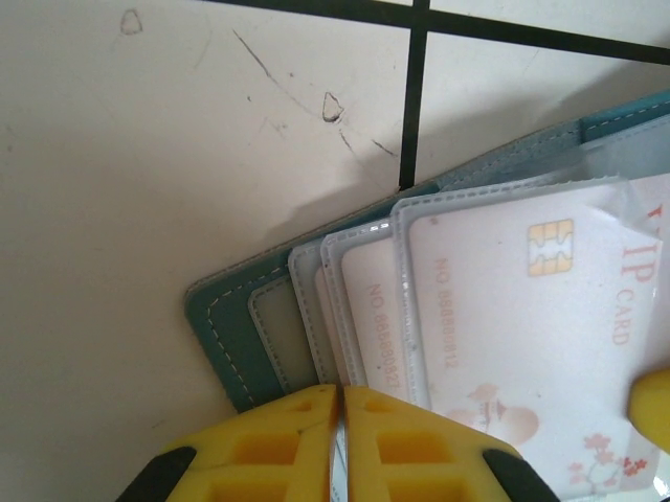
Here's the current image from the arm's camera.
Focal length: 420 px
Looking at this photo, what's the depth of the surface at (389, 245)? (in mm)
81
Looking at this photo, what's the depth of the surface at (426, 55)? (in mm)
83
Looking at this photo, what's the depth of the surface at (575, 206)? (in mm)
81
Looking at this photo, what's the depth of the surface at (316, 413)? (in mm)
75
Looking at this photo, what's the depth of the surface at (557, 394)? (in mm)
97
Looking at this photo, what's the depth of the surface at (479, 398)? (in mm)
96
